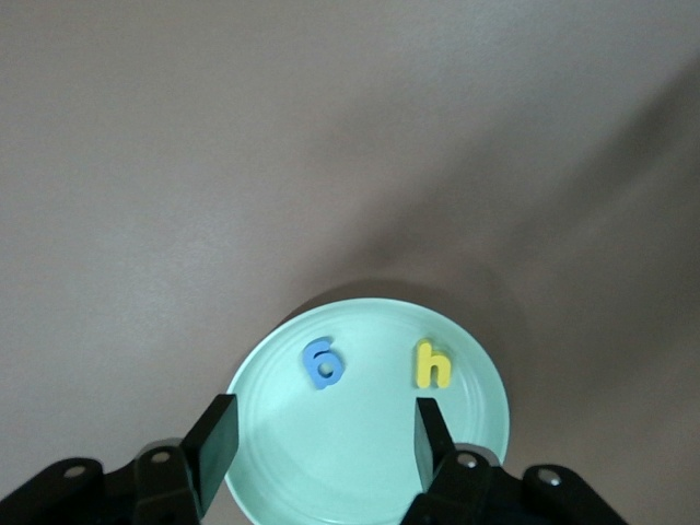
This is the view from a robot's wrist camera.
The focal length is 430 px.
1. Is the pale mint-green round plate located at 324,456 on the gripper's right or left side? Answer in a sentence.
That's left.
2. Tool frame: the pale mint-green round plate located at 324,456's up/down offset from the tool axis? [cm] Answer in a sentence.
I'd say 9.1 cm down.
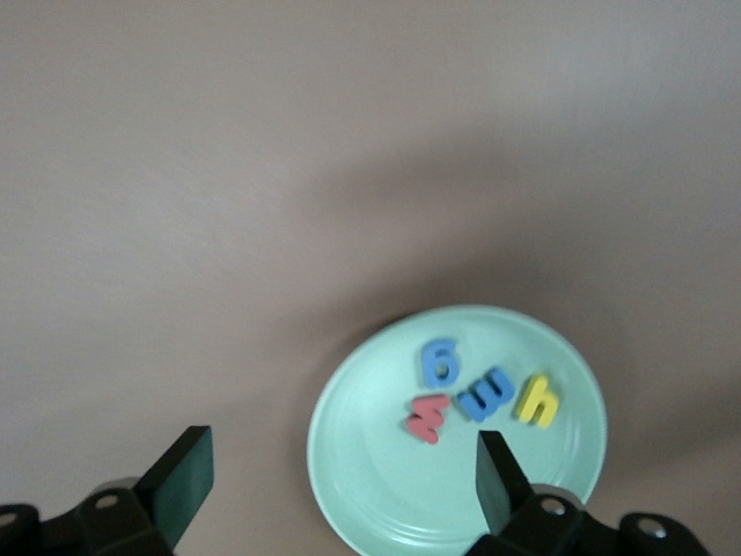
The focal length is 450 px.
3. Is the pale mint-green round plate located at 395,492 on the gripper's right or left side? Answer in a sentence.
That's right.
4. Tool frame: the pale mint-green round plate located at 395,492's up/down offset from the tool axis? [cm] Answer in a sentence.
I'd say 10.4 cm down.
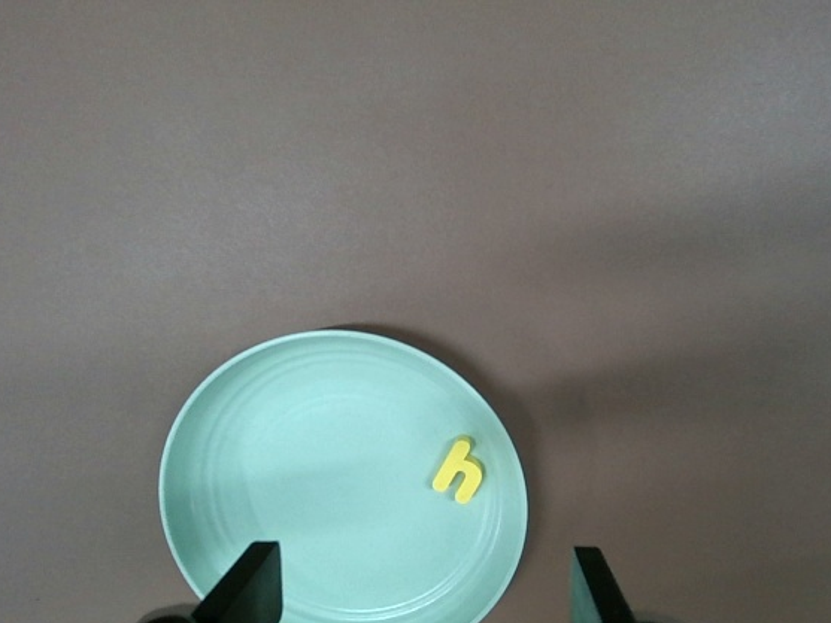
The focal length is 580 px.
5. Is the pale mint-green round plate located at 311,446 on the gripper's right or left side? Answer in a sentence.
That's left.
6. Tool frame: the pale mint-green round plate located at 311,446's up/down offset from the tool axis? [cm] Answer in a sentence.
I'd say 0.1 cm up.
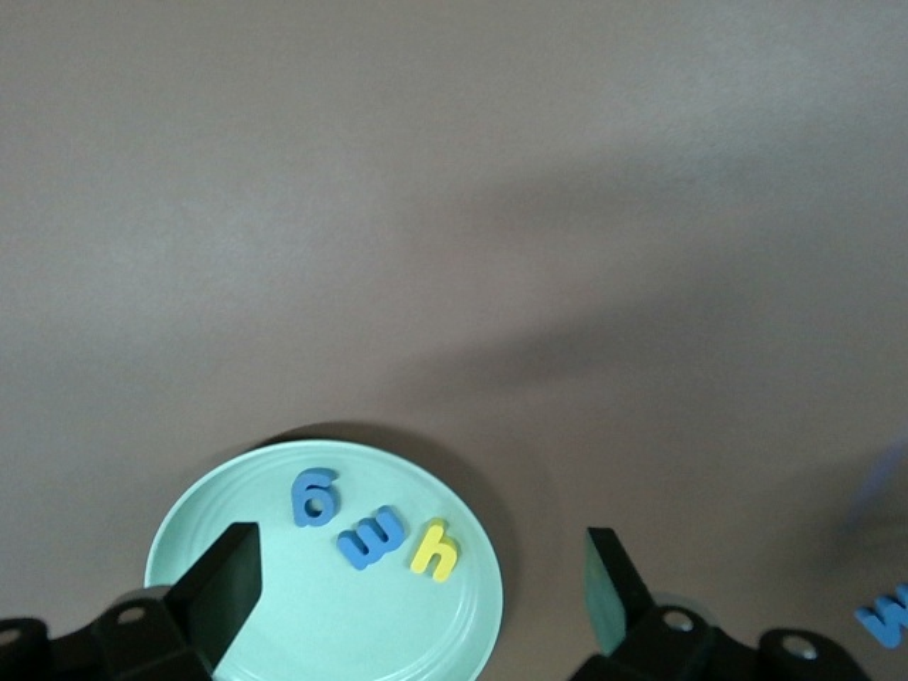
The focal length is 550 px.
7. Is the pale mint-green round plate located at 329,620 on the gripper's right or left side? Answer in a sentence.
That's left.
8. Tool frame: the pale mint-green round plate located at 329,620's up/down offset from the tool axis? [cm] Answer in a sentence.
I'd say 12.1 cm down.
